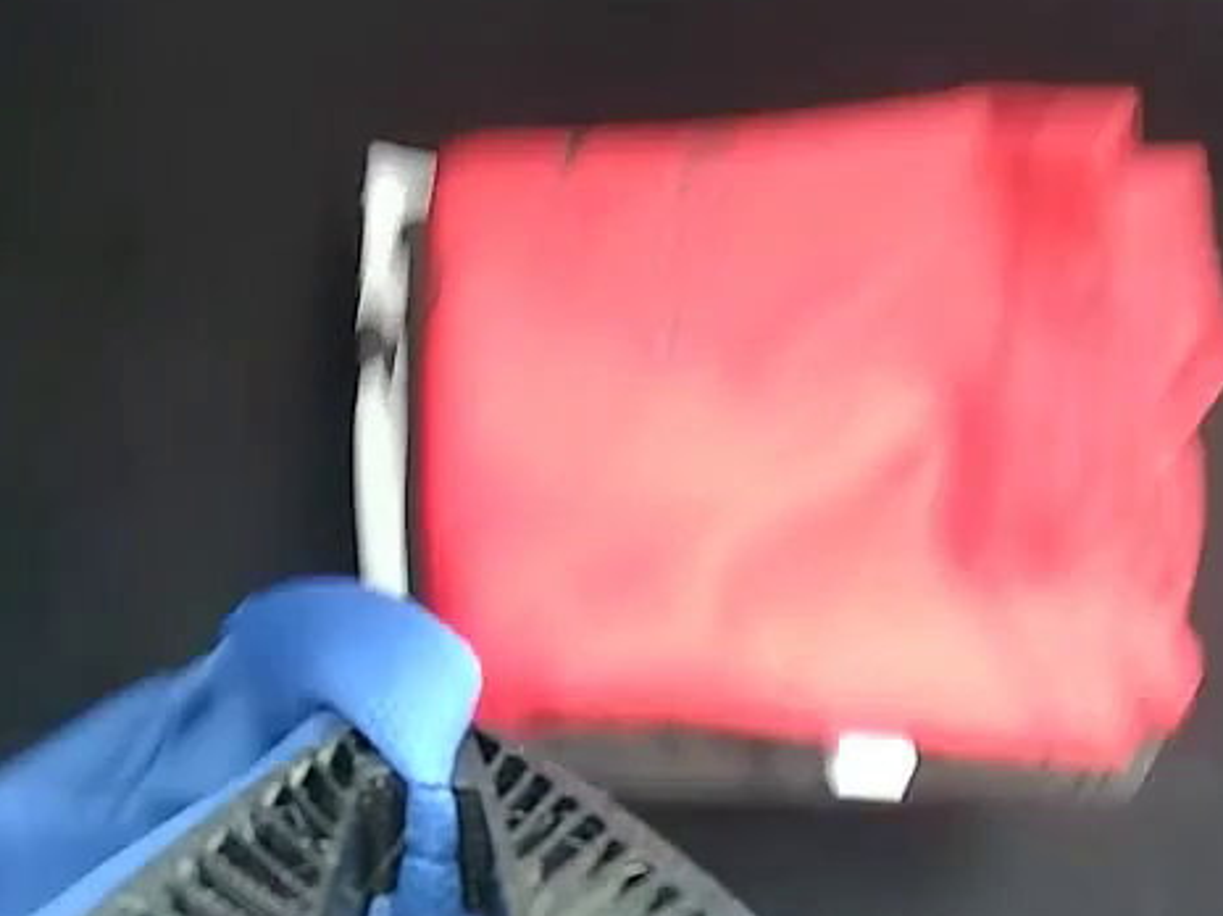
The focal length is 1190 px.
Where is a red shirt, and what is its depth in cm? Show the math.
Position in the image: (798, 467)
Edges: (356, 496), (1204, 420)
Span in pixels = √((1204 - 356)² + (496 - 420)²) = 851 px
Real span ≈ 19.3 cm
Distance = focal length · real span / span in pixels = 1190 · 19.3 / 851 = 27.0 cm
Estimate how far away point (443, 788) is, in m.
0.124
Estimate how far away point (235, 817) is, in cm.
10.9
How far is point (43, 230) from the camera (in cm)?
31.6
